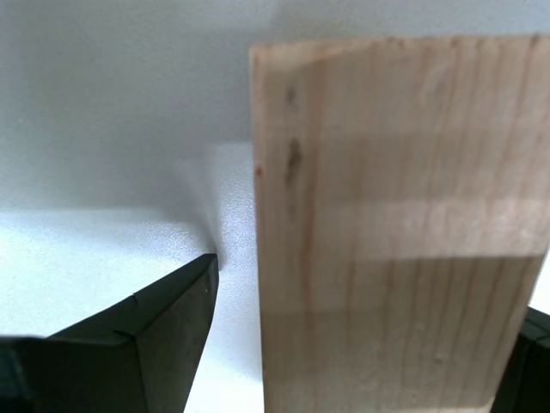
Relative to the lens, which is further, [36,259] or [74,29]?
[36,259]

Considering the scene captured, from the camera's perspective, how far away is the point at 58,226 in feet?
0.388

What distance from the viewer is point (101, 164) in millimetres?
110

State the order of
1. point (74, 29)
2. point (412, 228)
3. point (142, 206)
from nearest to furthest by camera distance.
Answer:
point (412, 228) → point (74, 29) → point (142, 206)

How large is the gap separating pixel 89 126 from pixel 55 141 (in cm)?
1.3

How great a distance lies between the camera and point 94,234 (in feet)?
0.395

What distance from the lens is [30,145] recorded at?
0.106 m

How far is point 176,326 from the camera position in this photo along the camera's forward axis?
8.1cm

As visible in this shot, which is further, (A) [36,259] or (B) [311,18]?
(A) [36,259]

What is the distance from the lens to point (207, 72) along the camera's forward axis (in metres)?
0.100

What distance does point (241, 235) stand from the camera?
0.407ft

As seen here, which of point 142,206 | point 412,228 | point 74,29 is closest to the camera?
point 412,228

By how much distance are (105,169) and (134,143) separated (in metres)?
0.014

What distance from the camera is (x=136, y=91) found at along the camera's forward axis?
0.101 metres

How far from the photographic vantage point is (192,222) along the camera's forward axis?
0.396 ft

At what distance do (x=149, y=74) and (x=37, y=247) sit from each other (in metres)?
0.077

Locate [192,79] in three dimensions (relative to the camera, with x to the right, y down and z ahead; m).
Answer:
(-0.027, -0.040, 0.100)

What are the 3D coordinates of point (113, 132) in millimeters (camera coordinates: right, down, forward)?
(-53, -25, 106)

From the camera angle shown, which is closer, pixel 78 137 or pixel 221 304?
pixel 78 137

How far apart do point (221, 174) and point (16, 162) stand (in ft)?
0.219

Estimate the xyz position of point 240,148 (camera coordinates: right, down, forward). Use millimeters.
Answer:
(-14, -21, 110)

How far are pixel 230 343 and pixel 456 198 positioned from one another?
12.2 centimetres

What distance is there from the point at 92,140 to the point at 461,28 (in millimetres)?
119
